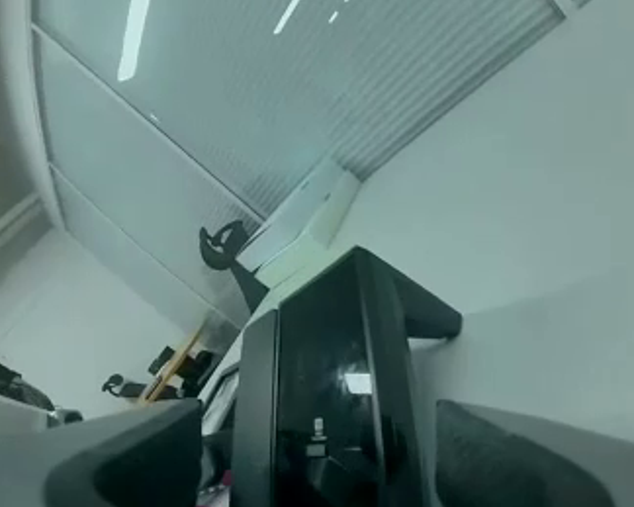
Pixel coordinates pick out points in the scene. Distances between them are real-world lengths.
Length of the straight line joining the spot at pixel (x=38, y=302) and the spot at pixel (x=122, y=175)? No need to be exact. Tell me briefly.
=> ~211 centimetres
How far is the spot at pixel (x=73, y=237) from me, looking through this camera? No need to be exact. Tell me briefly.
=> Maybe 260 centimetres.
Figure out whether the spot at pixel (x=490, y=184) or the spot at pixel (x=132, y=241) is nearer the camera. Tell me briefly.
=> The spot at pixel (x=490, y=184), it seems.
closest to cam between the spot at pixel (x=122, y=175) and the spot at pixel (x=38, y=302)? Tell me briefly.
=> It looks like the spot at pixel (x=122, y=175) is nearer.
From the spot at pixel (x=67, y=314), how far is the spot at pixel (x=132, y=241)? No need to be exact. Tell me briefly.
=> roughly 141 centimetres
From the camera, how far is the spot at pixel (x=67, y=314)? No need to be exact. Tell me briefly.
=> Its depth is about 235 centimetres.
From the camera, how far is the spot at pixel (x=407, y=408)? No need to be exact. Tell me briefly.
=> I'd estimate 10 centimetres.
